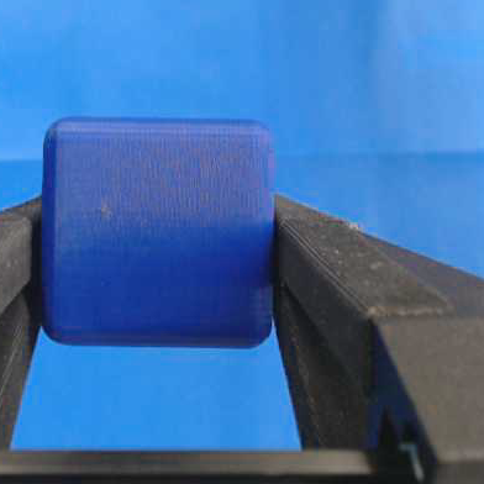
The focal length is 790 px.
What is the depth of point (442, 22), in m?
0.403
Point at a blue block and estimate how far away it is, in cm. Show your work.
Pixel: (158, 205)
Endpoints: (43, 230), (272, 234)
Size in pixels = sqrt((272 - 43)^2 + (234 - 230)^2) = 229 px
Real size: about 4.2 cm
Depth = focal length * real size / size in pixels = 790 * 4.2 / 229 = 14.5 cm
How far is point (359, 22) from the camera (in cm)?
40.3
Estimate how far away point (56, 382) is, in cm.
37.5
